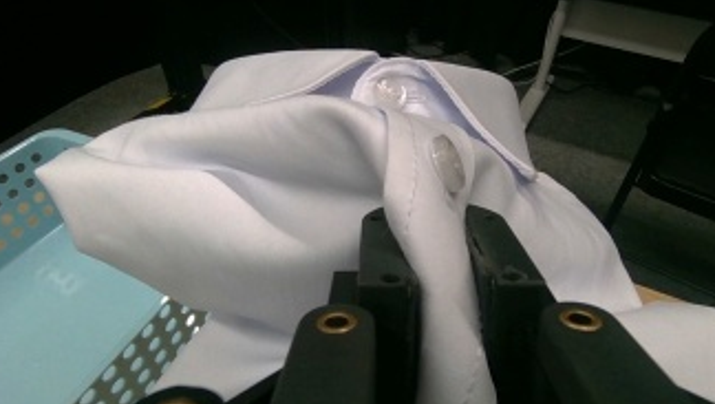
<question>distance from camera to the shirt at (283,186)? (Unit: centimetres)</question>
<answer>~14.0 centimetres.</answer>
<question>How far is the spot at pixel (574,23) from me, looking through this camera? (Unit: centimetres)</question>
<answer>~168.1 centimetres.</answer>
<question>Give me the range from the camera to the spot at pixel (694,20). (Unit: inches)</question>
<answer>~62.1 inches.</answer>
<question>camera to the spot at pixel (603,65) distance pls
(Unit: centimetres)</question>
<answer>~193.9 centimetres.</answer>
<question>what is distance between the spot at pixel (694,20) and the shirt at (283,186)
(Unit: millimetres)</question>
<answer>~1957 millimetres.</answer>
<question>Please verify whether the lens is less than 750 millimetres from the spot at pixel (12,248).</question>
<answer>Yes.</answer>
